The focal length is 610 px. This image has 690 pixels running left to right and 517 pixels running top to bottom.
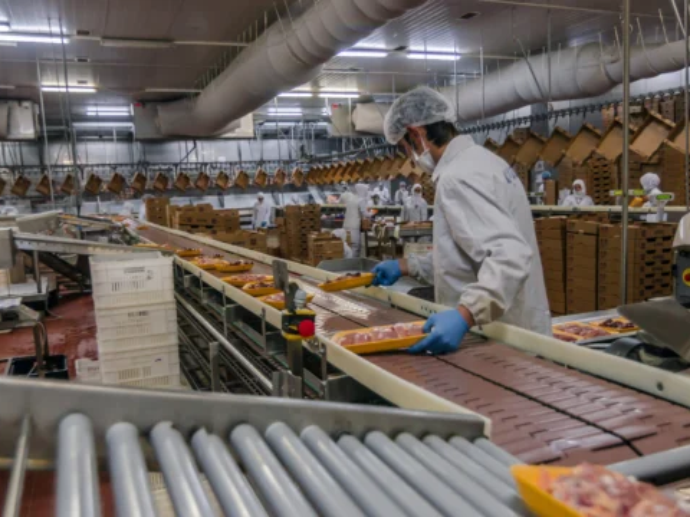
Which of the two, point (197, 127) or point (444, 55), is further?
point (197, 127)

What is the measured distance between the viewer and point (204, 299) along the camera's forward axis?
13.8 feet

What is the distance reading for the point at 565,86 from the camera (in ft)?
28.5

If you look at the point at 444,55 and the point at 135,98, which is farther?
the point at 135,98

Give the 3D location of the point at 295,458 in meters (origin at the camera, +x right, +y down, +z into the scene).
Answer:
(-0.07, 0.30, 0.92)

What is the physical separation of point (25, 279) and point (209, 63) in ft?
16.1

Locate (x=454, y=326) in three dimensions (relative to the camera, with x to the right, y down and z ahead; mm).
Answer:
(313, 194, 1711)

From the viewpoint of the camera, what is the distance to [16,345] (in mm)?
7724

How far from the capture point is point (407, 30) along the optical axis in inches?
348

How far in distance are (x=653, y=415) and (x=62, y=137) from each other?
1954 centimetres

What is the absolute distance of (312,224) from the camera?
12404 mm

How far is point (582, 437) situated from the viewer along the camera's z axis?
1.11m

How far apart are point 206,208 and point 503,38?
18.9 feet

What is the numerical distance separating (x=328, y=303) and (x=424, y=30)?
7.33m

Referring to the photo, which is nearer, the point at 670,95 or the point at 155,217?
the point at 670,95

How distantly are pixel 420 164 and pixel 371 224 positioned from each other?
9891mm

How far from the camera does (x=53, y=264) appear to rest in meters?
9.59

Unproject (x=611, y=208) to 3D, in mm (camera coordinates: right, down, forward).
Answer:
(2866, -533, 6400)

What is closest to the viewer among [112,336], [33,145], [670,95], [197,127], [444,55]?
[112,336]

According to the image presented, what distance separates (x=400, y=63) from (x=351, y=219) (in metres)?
3.07

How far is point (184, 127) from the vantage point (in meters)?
13.4

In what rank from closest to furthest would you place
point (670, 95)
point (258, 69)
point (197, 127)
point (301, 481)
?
1. point (301, 481)
2. point (670, 95)
3. point (258, 69)
4. point (197, 127)

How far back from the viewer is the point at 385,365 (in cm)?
164
